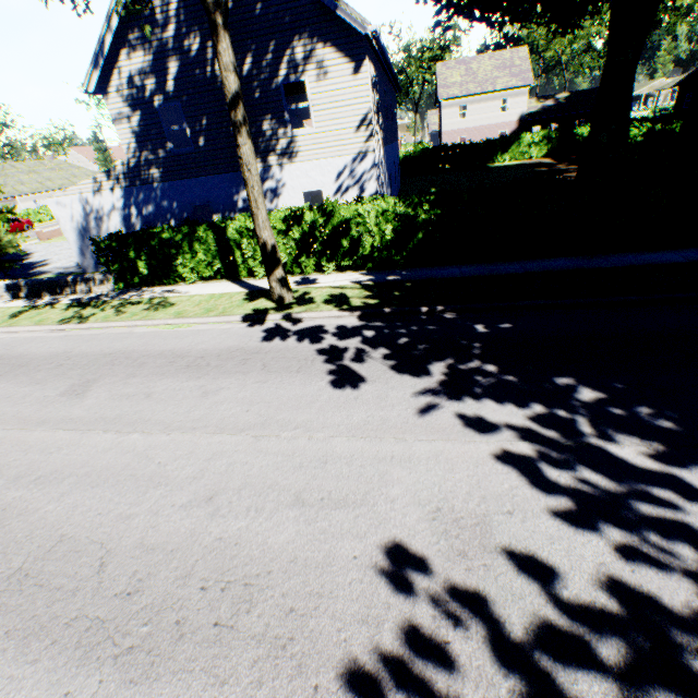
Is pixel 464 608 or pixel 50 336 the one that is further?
pixel 50 336

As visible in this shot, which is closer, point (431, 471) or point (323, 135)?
point (431, 471)

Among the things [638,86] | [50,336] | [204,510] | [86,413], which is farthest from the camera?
[638,86]

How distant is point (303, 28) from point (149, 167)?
8.03 metres

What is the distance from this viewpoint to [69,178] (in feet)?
195

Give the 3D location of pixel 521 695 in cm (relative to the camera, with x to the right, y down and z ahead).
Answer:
(138, 276, 279)

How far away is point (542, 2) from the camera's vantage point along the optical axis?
1816cm

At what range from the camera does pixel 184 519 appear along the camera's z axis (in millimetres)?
4578

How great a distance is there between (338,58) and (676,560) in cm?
1479

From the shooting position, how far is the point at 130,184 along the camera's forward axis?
1503 centimetres

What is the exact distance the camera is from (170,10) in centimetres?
1170

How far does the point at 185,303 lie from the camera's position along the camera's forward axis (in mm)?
11477

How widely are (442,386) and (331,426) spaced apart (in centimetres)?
212

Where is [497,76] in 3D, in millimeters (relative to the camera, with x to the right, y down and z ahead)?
(18609, -34014, 43625)

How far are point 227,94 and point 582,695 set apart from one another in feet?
36.0

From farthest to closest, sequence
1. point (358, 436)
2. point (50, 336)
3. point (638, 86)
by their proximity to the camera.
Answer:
point (638, 86) → point (50, 336) → point (358, 436)

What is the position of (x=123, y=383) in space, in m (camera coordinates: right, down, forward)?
(-5.03, 0.77, 7.79)

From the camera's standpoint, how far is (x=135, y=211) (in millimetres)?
15617

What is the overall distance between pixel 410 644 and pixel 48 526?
195 inches

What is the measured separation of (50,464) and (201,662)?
4.55 meters

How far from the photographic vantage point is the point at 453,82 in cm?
4488

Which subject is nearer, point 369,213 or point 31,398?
point 31,398

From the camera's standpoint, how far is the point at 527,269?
10164mm
